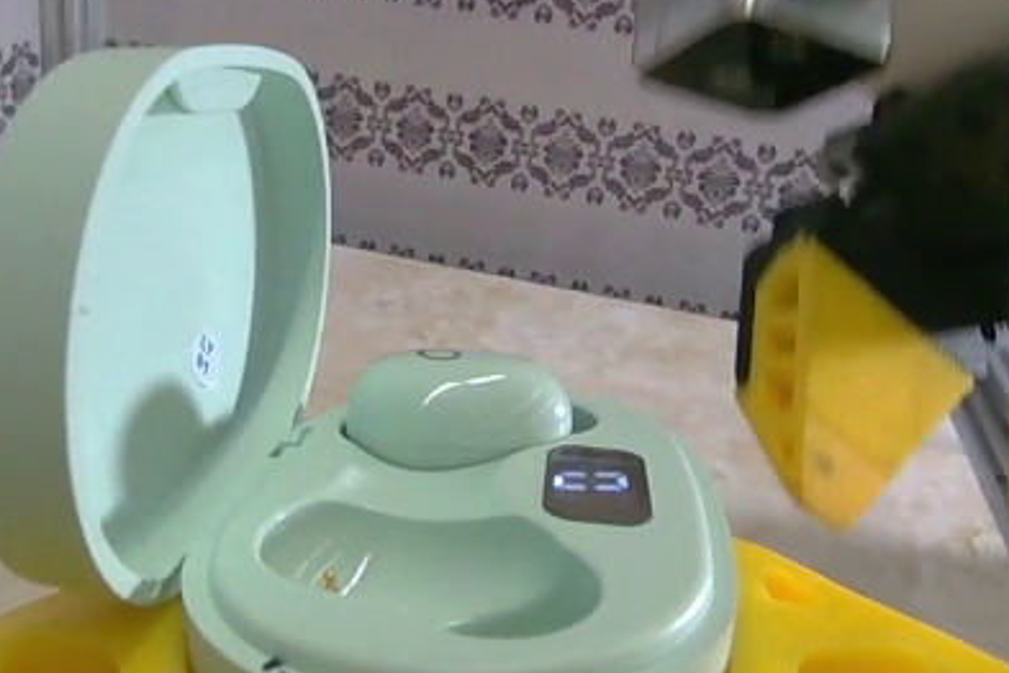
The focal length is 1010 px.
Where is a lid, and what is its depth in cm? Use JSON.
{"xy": [142, 273], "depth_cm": 9.7}
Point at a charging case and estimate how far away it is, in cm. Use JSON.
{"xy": [465, 651], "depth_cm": 6.9}
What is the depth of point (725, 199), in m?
0.76
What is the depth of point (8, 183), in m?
0.07
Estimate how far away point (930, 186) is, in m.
0.23
